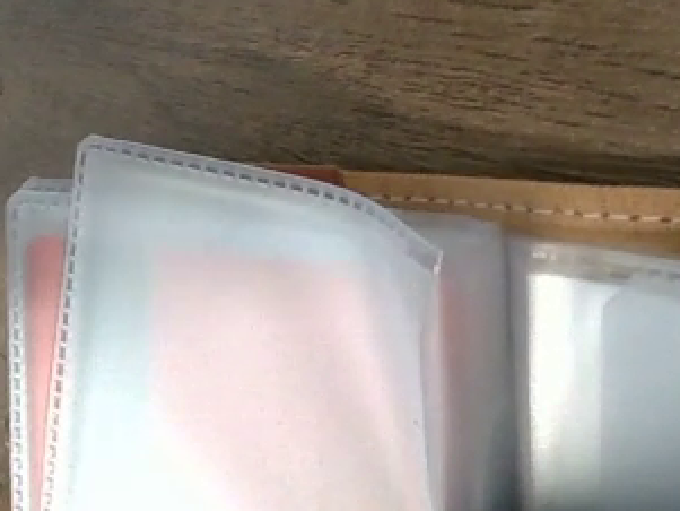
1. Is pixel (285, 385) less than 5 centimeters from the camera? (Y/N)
N
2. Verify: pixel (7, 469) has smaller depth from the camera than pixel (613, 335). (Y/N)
N
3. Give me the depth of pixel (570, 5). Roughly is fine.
9 centimeters
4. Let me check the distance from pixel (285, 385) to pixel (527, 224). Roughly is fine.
3 centimeters
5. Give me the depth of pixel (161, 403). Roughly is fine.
12 centimeters
